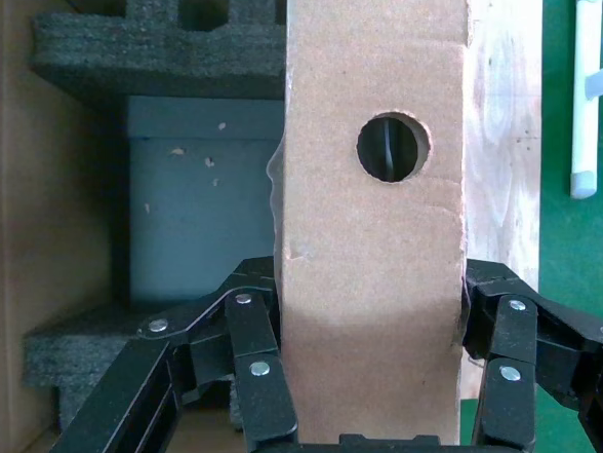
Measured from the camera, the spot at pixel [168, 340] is ten centimetres away.
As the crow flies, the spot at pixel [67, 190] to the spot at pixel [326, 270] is thirty-eight centimetres.
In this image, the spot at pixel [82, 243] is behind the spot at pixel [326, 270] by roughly thirty-three centimetres.
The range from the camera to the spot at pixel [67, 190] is forty-two centimetres.
